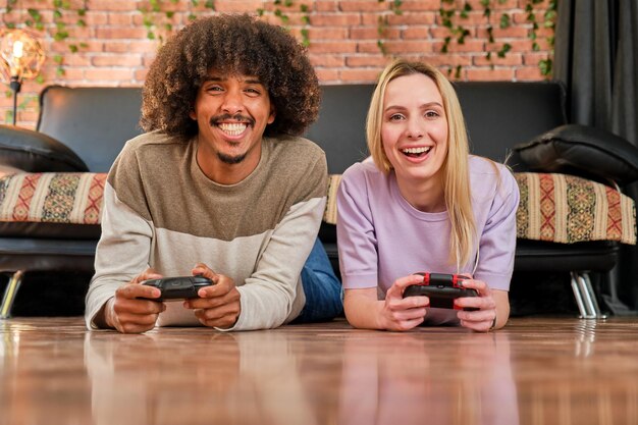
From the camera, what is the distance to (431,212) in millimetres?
1860

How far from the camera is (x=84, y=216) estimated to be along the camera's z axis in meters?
2.65

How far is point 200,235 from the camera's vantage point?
180cm

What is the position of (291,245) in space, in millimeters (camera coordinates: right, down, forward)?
(-59, 71, 1800)

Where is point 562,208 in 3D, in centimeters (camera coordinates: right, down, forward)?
(77, -1, 263)

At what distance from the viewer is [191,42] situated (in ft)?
5.98

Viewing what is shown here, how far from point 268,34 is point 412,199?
0.49 metres

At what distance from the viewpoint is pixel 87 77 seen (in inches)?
172

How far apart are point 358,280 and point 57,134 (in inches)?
90.3

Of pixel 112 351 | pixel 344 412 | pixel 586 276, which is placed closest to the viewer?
pixel 344 412

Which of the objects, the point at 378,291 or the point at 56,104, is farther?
the point at 56,104

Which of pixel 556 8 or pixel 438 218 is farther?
pixel 556 8

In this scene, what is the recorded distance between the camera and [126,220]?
1.75m

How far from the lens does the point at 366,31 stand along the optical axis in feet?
14.1

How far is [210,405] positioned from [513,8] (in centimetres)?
394

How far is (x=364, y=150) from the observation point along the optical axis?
346cm

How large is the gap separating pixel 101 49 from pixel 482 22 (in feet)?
6.52

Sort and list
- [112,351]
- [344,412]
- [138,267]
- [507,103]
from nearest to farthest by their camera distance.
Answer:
[344,412]
[112,351]
[138,267]
[507,103]

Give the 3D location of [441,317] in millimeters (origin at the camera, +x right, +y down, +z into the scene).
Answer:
(277, 237, 1875)

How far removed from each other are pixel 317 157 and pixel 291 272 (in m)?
0.28

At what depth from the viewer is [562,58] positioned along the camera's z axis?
383 cm

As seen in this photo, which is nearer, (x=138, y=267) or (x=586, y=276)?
(x=138, y=267)

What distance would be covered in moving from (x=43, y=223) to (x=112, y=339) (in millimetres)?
1445
